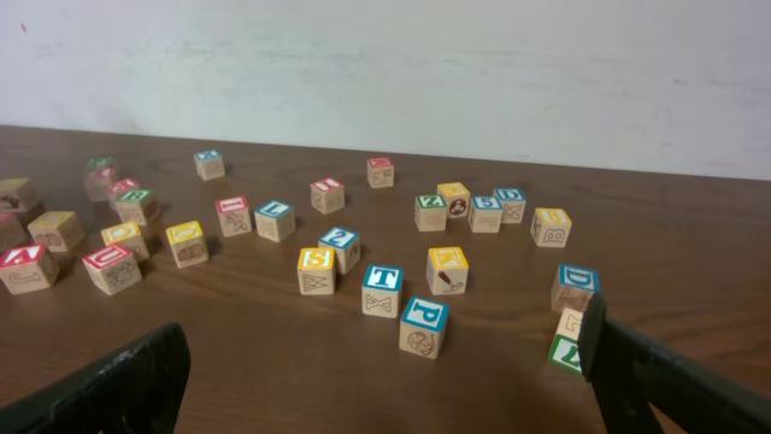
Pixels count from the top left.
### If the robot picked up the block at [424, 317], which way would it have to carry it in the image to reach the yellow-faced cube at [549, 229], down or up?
Up

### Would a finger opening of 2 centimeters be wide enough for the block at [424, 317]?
No

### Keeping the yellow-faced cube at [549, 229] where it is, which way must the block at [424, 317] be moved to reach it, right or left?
Right

